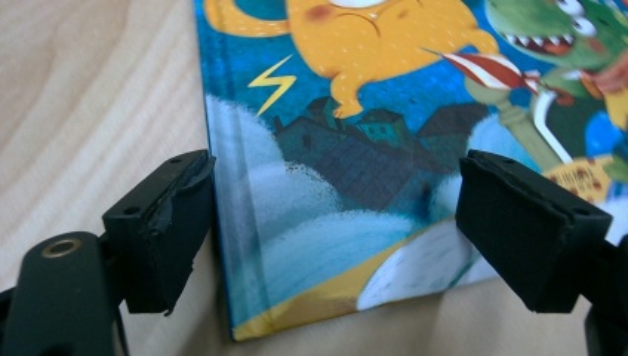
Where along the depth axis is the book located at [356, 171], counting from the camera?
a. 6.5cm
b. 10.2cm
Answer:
b
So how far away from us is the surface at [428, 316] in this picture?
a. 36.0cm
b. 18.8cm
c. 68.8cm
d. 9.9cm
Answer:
d
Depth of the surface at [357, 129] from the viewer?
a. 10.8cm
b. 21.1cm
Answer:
a
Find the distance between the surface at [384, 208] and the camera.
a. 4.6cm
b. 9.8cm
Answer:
b
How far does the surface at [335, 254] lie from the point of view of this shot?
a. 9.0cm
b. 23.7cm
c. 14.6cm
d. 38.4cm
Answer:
a
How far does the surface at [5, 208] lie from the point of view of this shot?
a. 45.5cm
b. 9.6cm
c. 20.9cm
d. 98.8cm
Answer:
b
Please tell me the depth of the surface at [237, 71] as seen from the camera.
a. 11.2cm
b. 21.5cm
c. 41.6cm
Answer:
a
